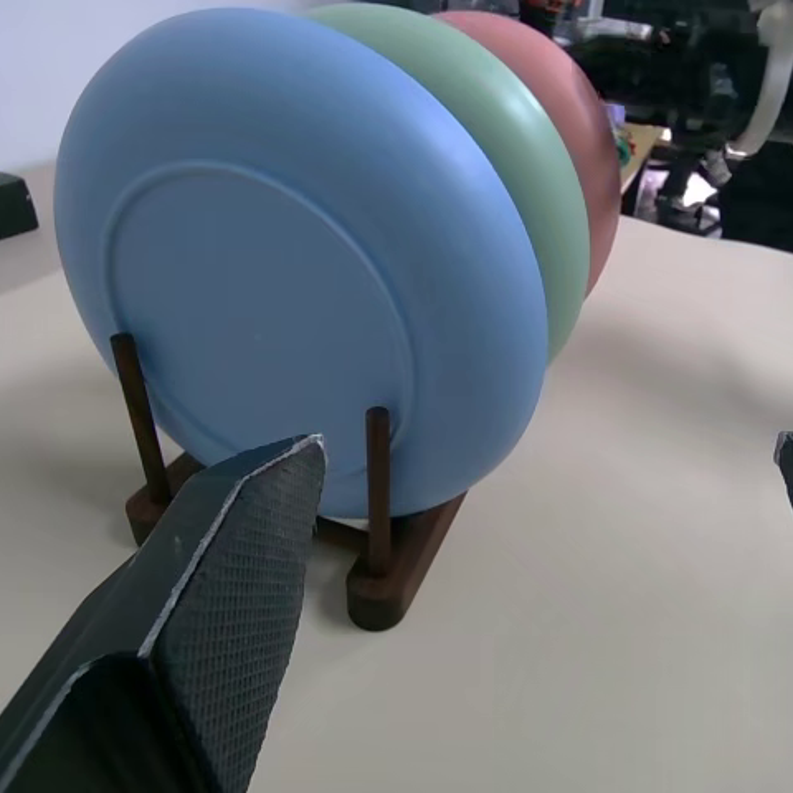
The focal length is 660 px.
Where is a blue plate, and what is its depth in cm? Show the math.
Position in the image: (293, 248)
Edges: (119, 51), (482, 476)
Apparent size = √((482 - 119)² + (476 - 51)²) = 559 px
Physical size ≈ 17.2 cm
Distance from the camera = focal length × physical size / apparent size = 660 × 17.2 / 559 = 20.3 cm
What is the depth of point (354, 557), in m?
0.269
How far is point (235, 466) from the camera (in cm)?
7.9
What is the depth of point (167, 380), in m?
0.248
